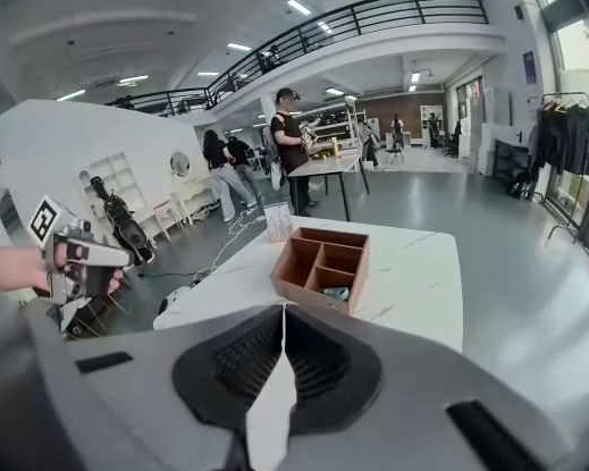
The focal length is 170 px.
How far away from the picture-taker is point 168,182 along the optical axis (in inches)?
121.91

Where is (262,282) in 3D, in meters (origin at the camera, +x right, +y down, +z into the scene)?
(-0.093, 0.138, 0.493)

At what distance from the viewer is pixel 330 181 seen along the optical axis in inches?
141.94

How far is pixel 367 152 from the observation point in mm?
4244

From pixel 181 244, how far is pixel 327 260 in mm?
3095

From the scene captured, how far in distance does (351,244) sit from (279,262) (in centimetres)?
18.3

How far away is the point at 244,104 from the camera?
409.7 cm

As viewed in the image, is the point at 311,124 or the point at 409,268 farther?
the point at 311,124

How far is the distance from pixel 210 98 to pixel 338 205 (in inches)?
247.01

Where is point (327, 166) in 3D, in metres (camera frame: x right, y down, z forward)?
(0.345, -0.715, 1.683)

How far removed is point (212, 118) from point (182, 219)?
4087 millimetres

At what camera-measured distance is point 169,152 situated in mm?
3022

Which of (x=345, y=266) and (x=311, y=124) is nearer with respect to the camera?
(x=345, y=266)

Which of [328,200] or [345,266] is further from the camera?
[328,200]

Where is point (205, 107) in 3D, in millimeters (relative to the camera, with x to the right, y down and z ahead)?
(-3260, -4732, 4940)

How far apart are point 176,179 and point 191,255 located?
82.89 inches

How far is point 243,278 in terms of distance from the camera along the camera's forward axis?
0.521 metres

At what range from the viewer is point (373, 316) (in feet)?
1.092

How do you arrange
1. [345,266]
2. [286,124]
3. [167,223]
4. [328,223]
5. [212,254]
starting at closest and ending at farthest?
[345,266] → [328,223] → [286,124] → [212,254] → [167,223]

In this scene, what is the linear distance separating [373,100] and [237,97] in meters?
4.473

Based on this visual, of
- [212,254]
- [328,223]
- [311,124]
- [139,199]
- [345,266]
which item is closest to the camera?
[345,266]

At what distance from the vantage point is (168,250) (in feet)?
8.677

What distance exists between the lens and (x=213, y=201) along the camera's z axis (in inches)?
159.71
